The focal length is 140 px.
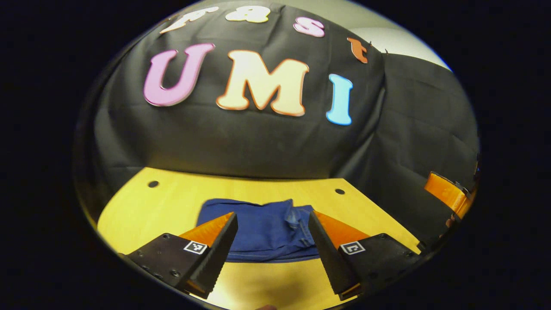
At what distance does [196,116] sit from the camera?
425 mm

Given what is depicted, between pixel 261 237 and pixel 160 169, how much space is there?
59.1 cm

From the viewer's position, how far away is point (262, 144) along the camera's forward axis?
555 mm

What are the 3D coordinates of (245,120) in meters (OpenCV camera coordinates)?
(-0.111, -0.159, 0.492)

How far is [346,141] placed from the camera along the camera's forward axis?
2.153ft

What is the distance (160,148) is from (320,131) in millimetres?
717

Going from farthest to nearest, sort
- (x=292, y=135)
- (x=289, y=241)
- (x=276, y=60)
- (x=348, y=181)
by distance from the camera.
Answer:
(x=348, y=181)
(x=292, y=135)
(x=276, y=60)
(x=289, y=241)

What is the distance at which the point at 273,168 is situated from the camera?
2.024 ft

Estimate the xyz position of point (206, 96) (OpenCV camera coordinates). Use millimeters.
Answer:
(-242, -244, 398)

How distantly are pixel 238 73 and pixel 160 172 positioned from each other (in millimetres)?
617

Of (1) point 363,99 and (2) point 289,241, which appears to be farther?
(1) point 363,99

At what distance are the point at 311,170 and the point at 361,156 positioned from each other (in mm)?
365

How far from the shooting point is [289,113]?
1.729ft

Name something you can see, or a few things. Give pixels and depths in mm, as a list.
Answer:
- blue jeans [263,230]: 313 mm
- yellow table [171,202]: 368 mm

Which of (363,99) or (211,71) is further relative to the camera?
(363,99)

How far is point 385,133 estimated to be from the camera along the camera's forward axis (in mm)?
630

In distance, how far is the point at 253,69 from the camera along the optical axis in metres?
0.40

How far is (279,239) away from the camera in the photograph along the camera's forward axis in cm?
28.4
